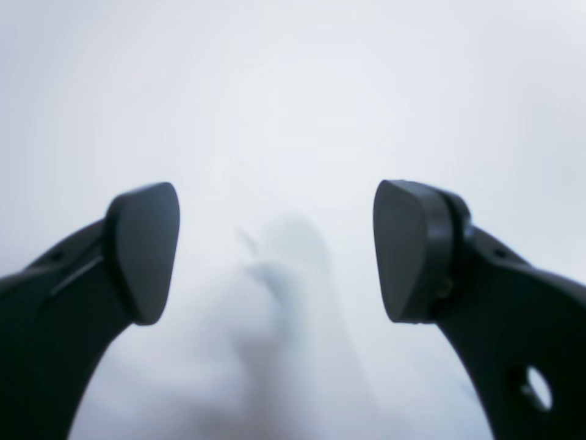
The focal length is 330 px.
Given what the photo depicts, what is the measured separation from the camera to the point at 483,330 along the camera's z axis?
2.83 inches

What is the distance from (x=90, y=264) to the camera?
0.234 feet

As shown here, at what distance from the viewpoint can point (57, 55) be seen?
0.235 meters

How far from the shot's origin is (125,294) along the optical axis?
80 mm

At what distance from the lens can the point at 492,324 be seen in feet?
0.229
